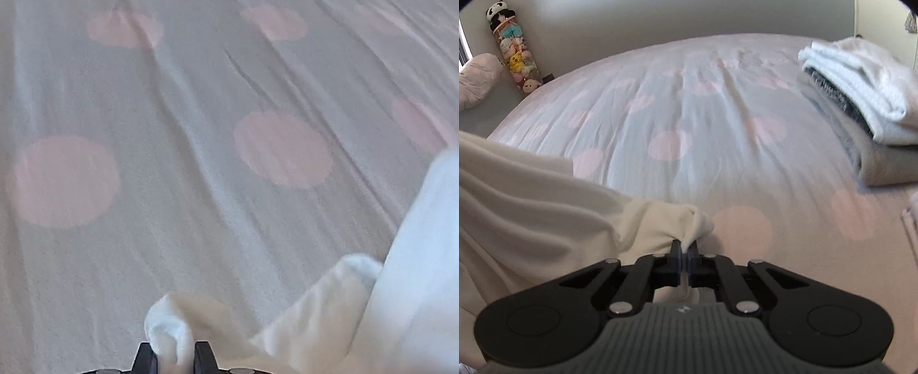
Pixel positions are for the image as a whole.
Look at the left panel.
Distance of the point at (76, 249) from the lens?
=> I'd estimate 23 centimetres.
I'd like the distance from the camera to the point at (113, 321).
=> It's about 20 centimetres away.
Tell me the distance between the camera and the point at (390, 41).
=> Roughly 45 centimetres from the viewpoint.
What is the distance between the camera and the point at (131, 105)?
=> Its depth is about 31 centimetres.
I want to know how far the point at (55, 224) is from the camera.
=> Depth: 23 centimetres.
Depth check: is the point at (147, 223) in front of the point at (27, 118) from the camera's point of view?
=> yep
